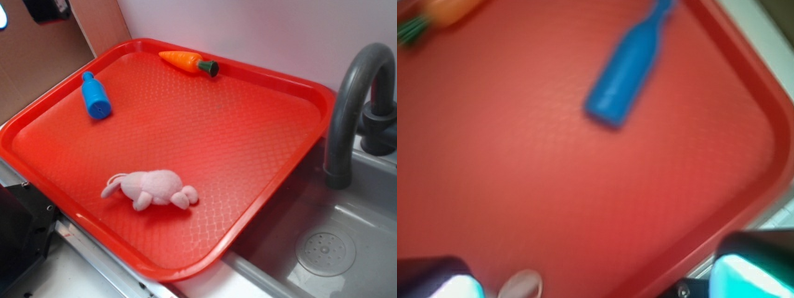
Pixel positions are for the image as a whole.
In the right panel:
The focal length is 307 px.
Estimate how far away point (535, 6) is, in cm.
25.4
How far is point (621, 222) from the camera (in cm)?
24.3
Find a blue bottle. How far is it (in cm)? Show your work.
Pixel: (629, 65)
Edges: (617, 47), (653, 67)
Size in the image = sqrt((653 - 617)^2 + (67 - 47)^2) = 41 px
Real size: about 3.2 cm
Depth = focal length * real size / size in the image = 307 * 3.2 / 41 = 24.0 cm
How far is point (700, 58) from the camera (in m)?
0.256
